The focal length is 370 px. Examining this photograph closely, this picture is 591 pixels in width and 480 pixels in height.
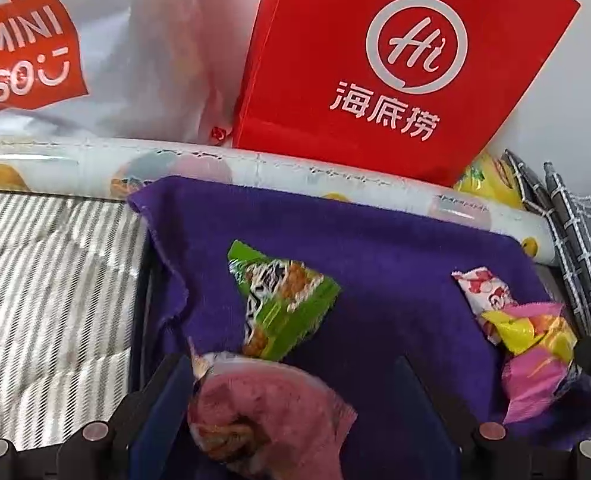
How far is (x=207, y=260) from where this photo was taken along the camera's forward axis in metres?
0.225

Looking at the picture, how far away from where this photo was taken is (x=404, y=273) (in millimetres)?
276

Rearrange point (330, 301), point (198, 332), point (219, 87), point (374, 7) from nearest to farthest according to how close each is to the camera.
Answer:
point (330, 301) < point (198, 332) < point (374, 7) < point (219, 87)

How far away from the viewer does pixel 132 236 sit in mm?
231

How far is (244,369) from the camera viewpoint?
0.439ft

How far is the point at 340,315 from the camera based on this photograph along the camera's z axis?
0.763 ft

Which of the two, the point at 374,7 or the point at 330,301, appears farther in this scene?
the point at 374,7

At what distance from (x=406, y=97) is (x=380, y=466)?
0.878 ft

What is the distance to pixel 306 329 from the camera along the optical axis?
0.566 ft

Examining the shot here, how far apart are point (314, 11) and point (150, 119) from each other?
141 millimetres

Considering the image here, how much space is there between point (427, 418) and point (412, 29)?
0.261 metres

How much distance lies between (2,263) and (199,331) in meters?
0.143

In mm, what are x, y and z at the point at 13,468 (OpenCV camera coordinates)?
(-64, 50, 51)

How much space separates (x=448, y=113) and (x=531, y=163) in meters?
0.307

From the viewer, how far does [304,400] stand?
127mm

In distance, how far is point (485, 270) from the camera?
30.3 centimetres

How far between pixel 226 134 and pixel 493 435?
1.081ft

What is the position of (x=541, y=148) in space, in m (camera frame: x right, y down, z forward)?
(0.379, -0.147, 0.462)

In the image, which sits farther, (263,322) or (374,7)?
(374,7)

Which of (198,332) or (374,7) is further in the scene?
(374,7)

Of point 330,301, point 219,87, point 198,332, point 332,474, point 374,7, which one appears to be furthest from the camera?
point 219,87

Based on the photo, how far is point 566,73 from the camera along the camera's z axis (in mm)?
359

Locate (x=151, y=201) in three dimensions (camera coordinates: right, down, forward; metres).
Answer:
(-0.084, -0.023, 0.201)
